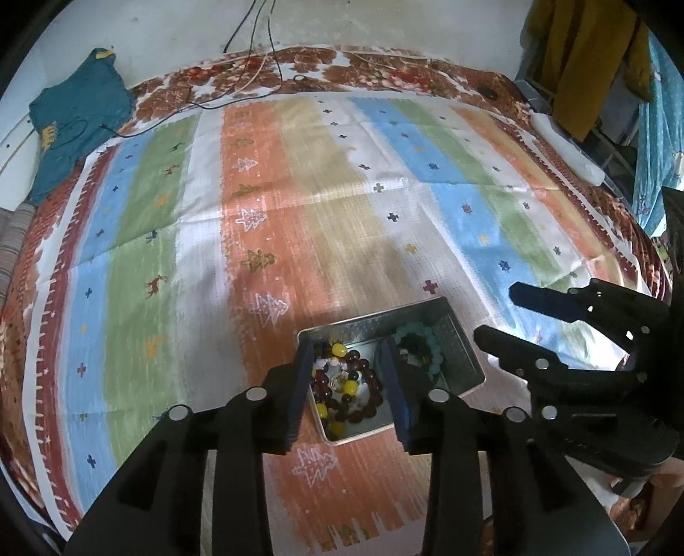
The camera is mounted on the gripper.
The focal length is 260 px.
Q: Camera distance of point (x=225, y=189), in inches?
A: 13.7 in
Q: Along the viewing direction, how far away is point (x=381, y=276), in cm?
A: 30.7 cm
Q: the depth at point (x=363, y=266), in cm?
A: 31.1 cm
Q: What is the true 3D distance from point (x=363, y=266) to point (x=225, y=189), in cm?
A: 23.7 cm
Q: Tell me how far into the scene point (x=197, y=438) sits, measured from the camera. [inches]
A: 2.4 in
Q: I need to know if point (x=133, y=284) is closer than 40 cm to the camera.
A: Yep
